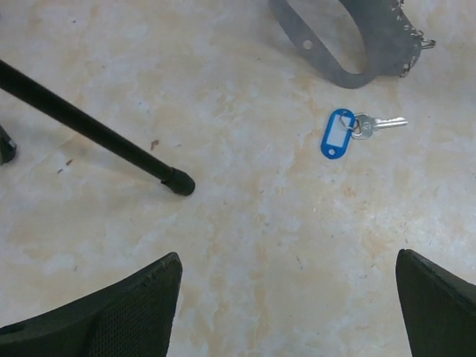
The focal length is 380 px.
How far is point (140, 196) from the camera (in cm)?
31.7
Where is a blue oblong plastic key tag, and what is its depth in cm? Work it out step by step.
Position in the image: (339, 131)
Edge pixels: (330, 158), (346, 109)
Span in pixels = √((346 - 330)² + (158 - 109)²) = 52 px
Actual span ≈ 4.8 cm
Depth = focal length × actual span / span in pixels = 380 × 4.8 / 52 = 35.1 cm
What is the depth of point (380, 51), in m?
0.330
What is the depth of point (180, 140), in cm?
33.2
